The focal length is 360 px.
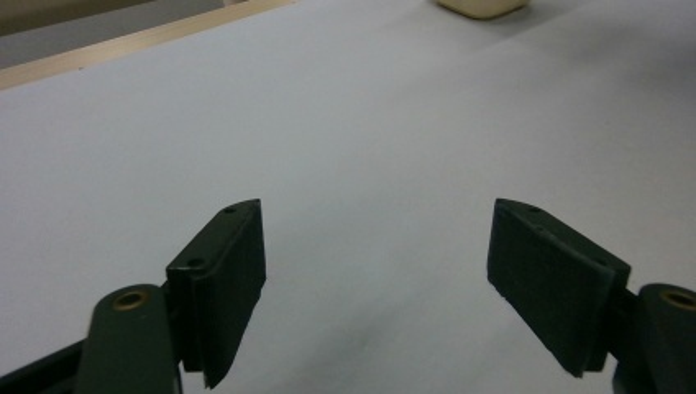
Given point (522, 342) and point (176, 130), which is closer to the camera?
point (522, 342)

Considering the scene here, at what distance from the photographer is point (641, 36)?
297mm

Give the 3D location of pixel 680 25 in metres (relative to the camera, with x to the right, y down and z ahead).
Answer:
(0.289, -0.149, 0.309)

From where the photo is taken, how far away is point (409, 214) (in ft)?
0.58

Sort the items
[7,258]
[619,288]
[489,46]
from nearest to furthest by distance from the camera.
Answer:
[619,288] → [7,258] → [489,46]

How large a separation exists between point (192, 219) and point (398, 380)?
0.402 ft

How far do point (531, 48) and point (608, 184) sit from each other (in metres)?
0.15

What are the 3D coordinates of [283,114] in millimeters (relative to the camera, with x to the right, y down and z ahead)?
(-43, -55, 237)

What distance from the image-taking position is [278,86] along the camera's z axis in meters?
0.26

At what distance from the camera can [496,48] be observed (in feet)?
0.95

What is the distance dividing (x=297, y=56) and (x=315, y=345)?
23.0 centimetres

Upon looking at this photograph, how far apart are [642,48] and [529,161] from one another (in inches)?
7.35

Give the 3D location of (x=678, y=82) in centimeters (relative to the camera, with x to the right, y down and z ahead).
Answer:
(23.4, -8.1, 25.0)

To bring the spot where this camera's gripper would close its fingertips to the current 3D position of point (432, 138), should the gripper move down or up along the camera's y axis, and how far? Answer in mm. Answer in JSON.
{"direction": "up", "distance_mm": 43}

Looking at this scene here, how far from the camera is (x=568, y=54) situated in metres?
0.28

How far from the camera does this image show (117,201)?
0.620 feet

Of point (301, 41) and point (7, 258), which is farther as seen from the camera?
point (301, 41)

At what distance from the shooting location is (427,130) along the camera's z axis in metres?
0.22

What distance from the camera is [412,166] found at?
201 mm

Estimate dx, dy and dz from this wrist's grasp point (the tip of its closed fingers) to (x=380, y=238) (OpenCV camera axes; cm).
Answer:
(0.5, 1.2, 5.5)

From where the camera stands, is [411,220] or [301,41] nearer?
[411,220]

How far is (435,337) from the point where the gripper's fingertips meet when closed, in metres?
0.06

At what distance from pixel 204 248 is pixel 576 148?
0.708 feet

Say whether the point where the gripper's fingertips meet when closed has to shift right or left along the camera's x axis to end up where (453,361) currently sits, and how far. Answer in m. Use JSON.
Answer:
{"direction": "right", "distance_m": 0.030}

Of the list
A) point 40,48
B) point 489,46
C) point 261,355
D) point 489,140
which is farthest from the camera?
point 40,48

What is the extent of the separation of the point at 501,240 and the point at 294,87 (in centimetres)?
20.3

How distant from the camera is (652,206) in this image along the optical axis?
0.18 meters
